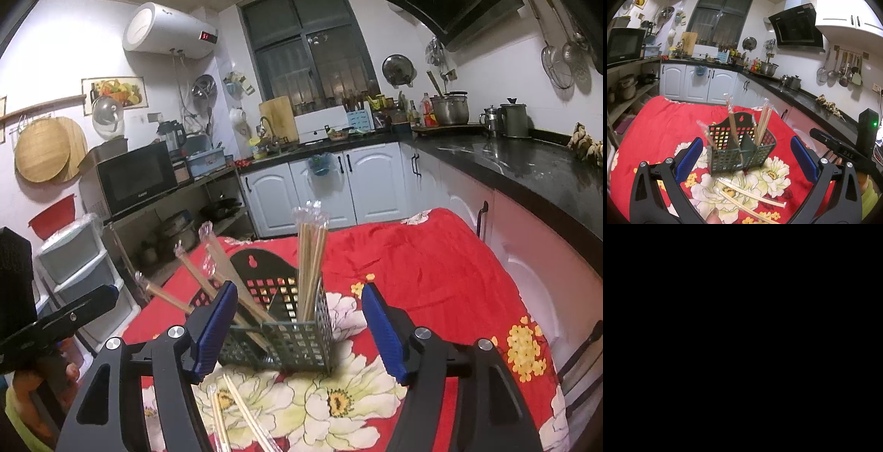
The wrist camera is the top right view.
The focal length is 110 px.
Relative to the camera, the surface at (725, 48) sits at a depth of 185.5 cm.
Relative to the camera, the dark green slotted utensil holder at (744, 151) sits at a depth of 24.3 cm.
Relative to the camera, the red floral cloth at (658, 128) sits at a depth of 30.4 cm.
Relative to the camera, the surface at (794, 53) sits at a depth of 126.8 cm.
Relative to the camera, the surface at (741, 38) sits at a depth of 181.7 cm.
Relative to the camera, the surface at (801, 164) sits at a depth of 7.9 cm.
